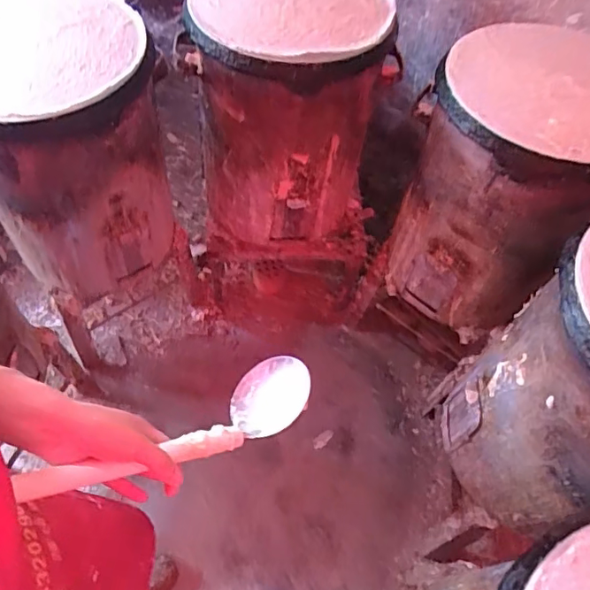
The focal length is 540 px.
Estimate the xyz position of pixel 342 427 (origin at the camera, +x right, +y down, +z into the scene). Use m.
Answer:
(0.132, 0.375, 1.522)

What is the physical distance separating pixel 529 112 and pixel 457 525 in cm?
82.1

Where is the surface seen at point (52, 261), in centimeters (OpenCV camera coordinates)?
(-51.0, -7.0, 109.7)

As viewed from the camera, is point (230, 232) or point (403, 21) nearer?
point (230, 232)

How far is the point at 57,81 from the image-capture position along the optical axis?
830 mm

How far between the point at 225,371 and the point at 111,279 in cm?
45.0

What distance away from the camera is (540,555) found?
0.548 m

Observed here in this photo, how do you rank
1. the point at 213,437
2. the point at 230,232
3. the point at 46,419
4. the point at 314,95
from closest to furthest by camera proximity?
the point at 46,419, the point at 213,437, the point at 314,95, the point at 230,232

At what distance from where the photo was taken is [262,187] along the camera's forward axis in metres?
1.182

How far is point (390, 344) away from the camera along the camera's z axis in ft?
5.579

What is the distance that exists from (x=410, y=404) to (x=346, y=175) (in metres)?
0.701

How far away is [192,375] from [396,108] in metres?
1.356

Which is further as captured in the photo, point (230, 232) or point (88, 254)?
point (230, 232)

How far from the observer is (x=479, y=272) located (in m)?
1.140

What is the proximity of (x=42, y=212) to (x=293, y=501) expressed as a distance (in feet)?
3.038

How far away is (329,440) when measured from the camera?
149.0 centimetres

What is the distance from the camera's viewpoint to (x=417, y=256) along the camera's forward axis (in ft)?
4.042

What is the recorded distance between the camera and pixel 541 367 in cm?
79.9

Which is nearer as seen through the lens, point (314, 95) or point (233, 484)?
point (314, 95)

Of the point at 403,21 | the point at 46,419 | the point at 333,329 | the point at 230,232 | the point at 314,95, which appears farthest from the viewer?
the point at 403,21

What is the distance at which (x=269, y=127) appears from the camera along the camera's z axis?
41.31 inches

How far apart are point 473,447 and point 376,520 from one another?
46.1cm

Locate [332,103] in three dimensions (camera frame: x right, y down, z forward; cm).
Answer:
(7.0, -37.0, 104.9)
